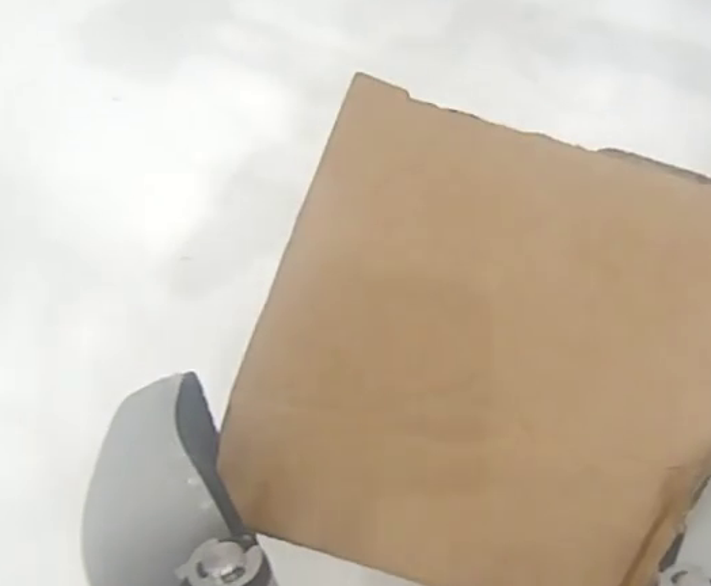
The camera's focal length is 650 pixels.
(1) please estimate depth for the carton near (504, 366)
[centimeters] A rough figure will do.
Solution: 11 cm
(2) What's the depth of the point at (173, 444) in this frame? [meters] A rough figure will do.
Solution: 0.10 m
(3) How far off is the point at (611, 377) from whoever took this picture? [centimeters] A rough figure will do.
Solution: 10 cm
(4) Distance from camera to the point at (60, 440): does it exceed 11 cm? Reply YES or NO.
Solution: YES
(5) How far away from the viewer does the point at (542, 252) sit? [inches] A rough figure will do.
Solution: 4 in
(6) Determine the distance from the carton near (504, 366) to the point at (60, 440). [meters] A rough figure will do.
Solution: 0.16 m
